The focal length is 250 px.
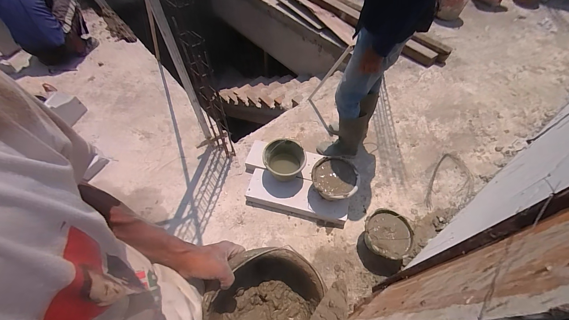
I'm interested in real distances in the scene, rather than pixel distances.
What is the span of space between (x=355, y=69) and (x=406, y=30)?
283 millimetres

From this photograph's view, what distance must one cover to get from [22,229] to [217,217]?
131.4 cm

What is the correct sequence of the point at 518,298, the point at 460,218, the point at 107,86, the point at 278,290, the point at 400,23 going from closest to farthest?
the point at 518,298 → the point at 278,290 → the point at 400,23 → the point at 460,218 → the point at 107,86

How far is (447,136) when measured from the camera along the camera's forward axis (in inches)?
67.77

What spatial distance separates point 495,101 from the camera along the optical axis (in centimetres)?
188.9

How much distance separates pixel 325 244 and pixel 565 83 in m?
2.286

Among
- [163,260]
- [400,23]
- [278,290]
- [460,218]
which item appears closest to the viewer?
[163,260]

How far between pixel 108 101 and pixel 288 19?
1799mm

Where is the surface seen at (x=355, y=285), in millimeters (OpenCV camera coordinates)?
(354, 627, 1257)

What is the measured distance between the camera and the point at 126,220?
42.7cm

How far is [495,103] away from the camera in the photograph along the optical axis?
188.8 cm

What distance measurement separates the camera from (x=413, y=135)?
1.742m

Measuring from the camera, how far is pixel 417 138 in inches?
68.03

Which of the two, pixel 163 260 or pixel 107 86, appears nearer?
pixel 163 260

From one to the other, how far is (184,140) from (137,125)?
0.380 meters

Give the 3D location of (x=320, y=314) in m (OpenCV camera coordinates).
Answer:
(0.057, 0.243, 0.398)

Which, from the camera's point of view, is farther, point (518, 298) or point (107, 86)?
point (107, 86)

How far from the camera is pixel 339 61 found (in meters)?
1.517

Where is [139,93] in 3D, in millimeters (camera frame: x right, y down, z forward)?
(-1161, -532, 2018)

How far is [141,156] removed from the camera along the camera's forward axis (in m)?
1.674

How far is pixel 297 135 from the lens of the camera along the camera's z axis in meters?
1.772

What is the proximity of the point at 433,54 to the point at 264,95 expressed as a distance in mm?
1632

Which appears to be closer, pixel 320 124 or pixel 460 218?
pixel 460 218
